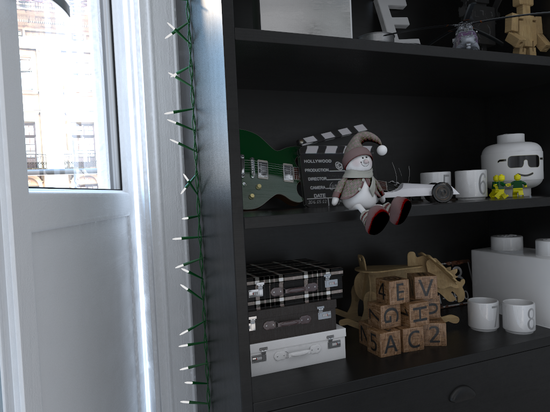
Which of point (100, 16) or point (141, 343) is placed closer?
point (100, 16)

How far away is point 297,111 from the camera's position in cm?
116

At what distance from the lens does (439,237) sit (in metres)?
1.34

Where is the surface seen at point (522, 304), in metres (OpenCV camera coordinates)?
(0.57, 0.22, 1.10)

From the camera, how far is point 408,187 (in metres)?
0.99

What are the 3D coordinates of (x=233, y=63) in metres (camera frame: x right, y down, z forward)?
(-0.06, -0.23, 0.75)

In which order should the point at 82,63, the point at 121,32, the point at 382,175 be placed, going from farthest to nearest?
the point at 382,175, the point at 121,32, the point at 82,63

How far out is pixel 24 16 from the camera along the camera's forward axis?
2.23ft

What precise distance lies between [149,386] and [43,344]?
586 mm

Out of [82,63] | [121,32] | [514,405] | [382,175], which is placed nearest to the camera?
[82,63]

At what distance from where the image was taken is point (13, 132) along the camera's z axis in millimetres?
601

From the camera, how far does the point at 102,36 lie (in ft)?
3.43

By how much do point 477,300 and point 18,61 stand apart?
3.46 feet

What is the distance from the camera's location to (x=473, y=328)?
1105 mm

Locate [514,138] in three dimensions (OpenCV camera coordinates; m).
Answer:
(0.58, -0.18, 1.16)

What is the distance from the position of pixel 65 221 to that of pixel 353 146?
0.50 m

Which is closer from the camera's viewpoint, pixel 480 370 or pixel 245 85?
pixel 480 370

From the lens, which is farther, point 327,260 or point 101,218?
point 327,260

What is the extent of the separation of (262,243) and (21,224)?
0.60 metres

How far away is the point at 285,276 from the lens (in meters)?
0.91

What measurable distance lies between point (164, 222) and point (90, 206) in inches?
8.8

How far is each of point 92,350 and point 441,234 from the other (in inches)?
37.4

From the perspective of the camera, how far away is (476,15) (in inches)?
47.2
